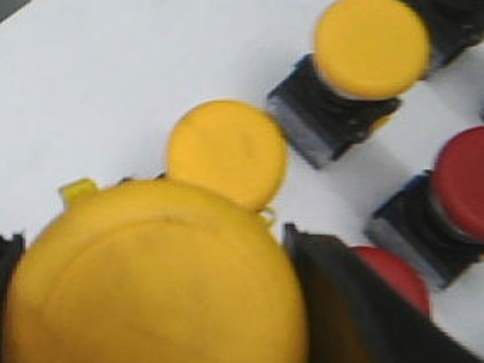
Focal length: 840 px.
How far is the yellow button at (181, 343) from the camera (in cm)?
10.3
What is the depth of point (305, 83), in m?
0.307
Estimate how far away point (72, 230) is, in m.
0.106
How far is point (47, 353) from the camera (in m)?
0.100
